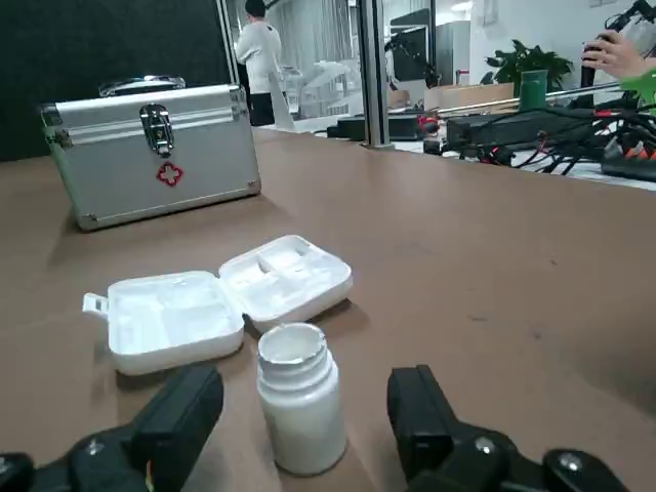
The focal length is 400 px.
[request] Let me know the length of the silver first-aid case.
(A) 35 centimeters
(B) 24 centimeters
[reply] B
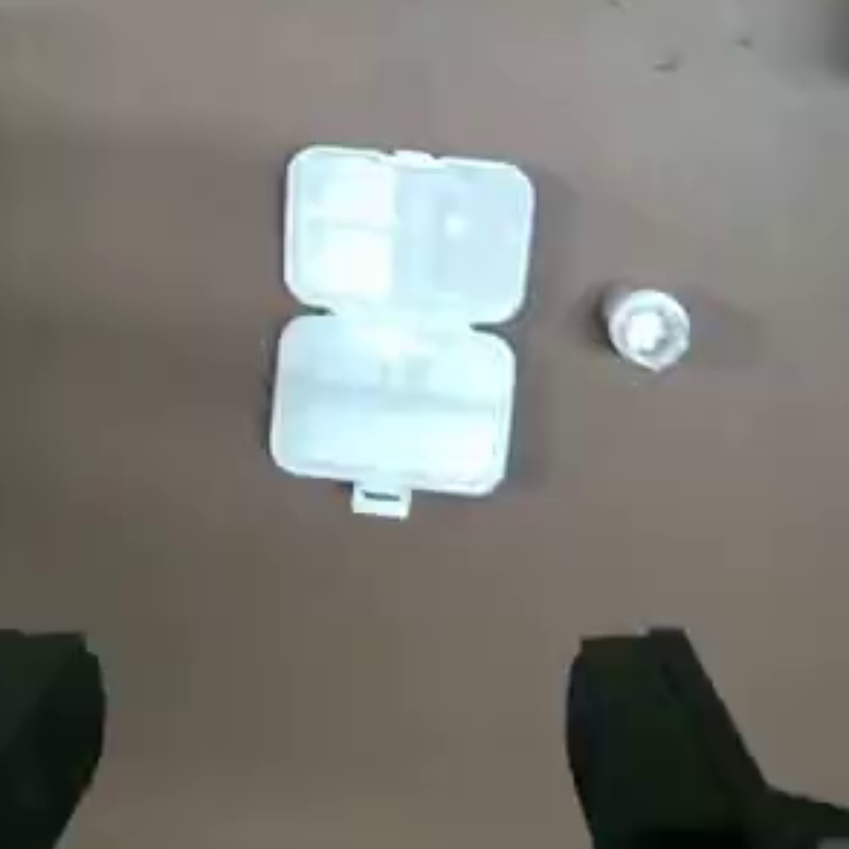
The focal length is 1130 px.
[request] Let me know the length of the white medicine box at (404, 241).
(A) 8 centimeters
(B) 4 centimeters
(C) 16 centimeters
(D) 33 centimeters
[reply] C
